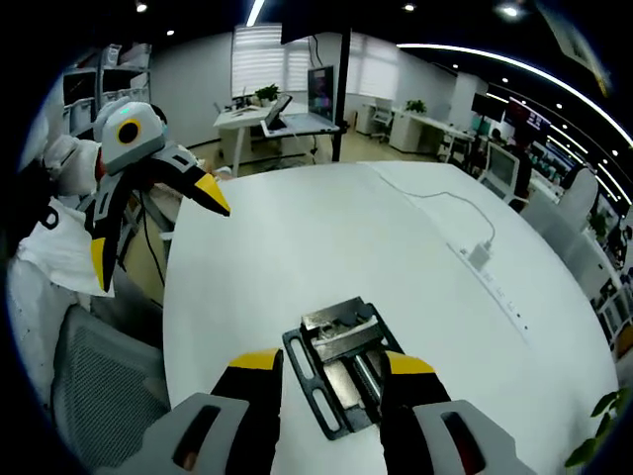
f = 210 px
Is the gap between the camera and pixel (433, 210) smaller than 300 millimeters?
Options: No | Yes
No
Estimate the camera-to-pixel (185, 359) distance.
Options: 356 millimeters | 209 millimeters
209 millimeters
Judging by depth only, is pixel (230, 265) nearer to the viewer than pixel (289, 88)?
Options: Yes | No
Yes
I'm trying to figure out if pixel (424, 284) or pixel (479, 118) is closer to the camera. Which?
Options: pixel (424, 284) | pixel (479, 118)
pixel (424, 284)
